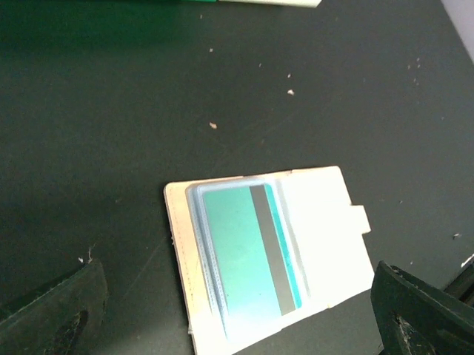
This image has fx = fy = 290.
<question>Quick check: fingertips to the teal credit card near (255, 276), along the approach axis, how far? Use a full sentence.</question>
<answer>Counting only the direction the gripper points, the teal credit card near (255, 276) is ahead of the jaw tips by 0.066 metres.</answer>
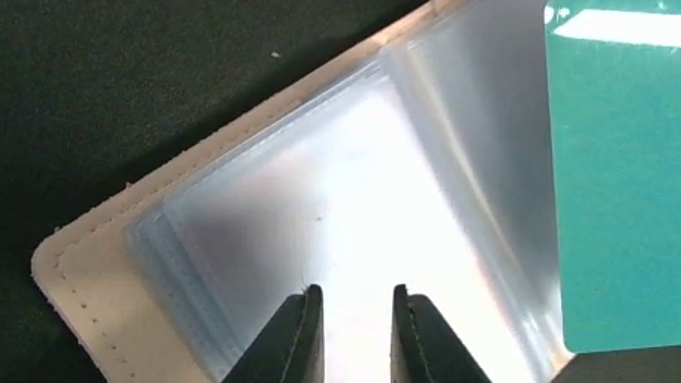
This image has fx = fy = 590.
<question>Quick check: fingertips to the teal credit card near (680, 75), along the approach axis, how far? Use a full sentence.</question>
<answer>Counting only the direction the gripper points, the teal credit card near (680, 75) is ahead of the jaw tips by 0.035 metres.</answer>
